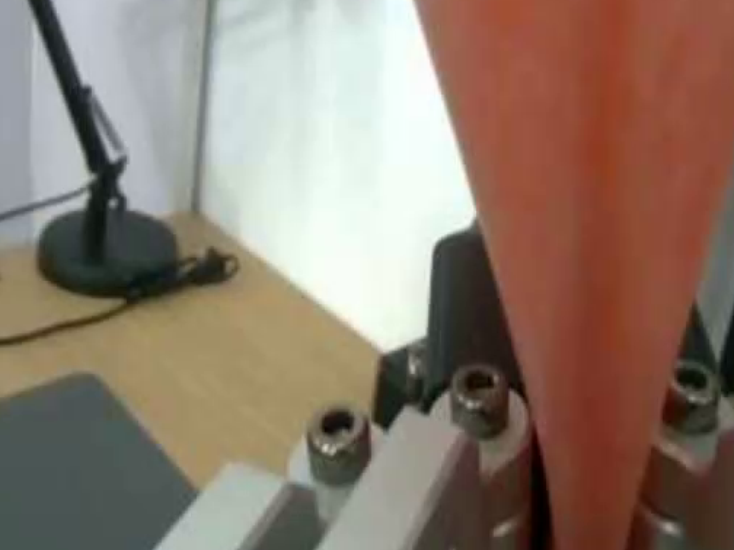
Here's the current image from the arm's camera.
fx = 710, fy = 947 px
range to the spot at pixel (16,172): 49.5 inches.
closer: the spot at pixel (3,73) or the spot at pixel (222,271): The spot at pixel (222,271).
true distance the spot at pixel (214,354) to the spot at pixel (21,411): 6.9 inches.
